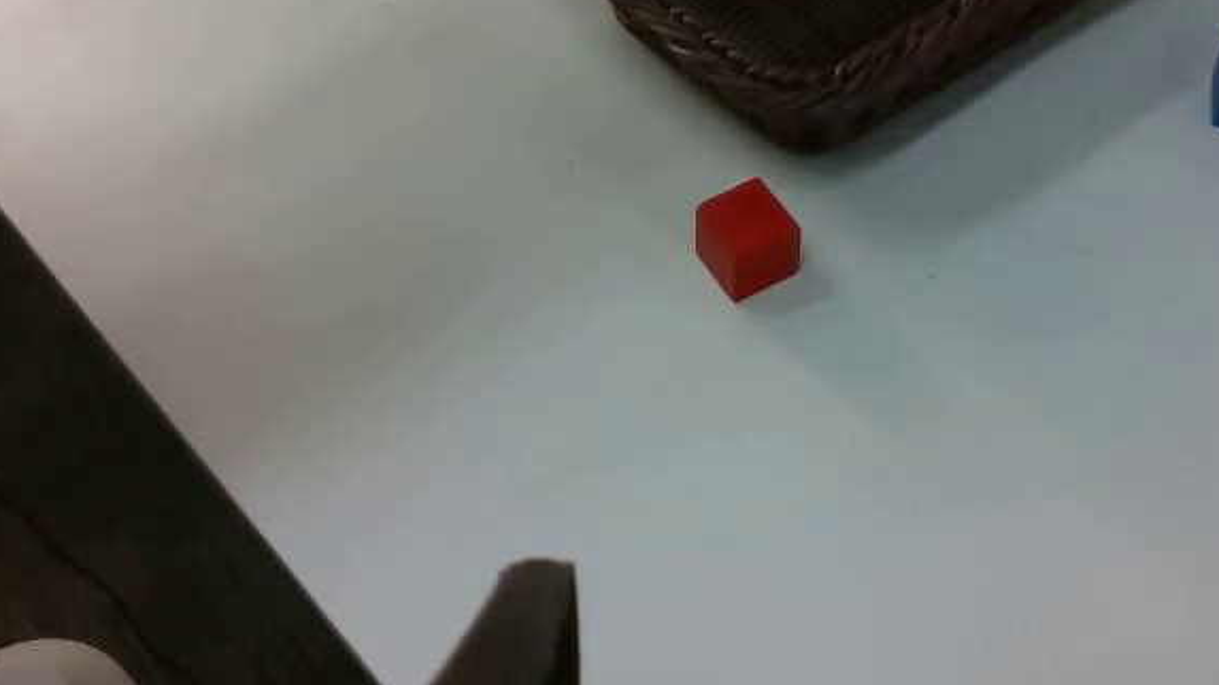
Prompt: The red block: how wide? Use centimeters.
Response: 3.7

Prompt: Tell me the distance from the viewpoint to the red block. Use centimeters.
Response: 47.2

